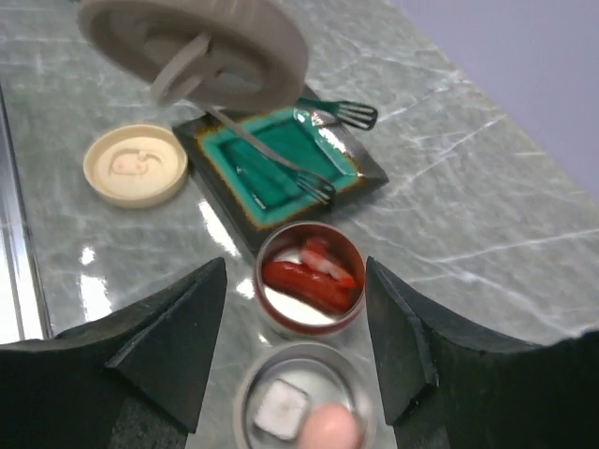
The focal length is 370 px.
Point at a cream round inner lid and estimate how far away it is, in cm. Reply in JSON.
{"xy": [250, 69], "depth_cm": 18.6}
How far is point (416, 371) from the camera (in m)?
0.077
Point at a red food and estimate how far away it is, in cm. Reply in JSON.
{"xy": [313, 287], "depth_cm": 37.5}
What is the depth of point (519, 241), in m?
0.486
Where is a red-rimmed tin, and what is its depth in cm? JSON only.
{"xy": [292, 322], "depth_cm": 33.4}
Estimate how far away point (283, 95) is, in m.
0.204
